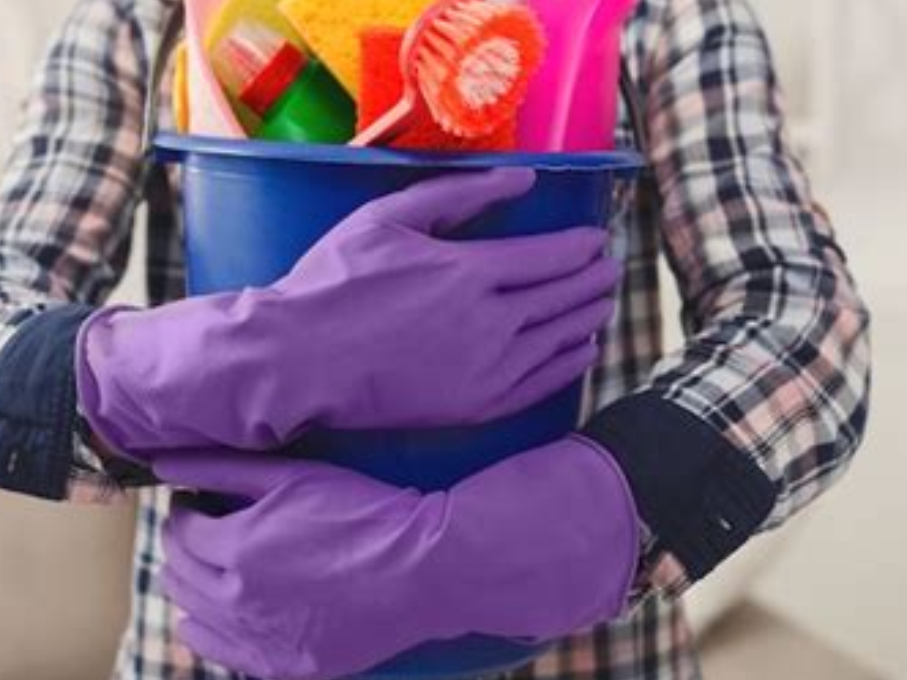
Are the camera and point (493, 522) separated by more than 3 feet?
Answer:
Yep
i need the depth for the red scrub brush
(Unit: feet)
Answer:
Approx. 4.2 feet
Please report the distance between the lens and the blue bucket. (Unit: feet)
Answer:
Approx. 4.4 feet
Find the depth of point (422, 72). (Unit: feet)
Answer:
Approx. 4.2 feet
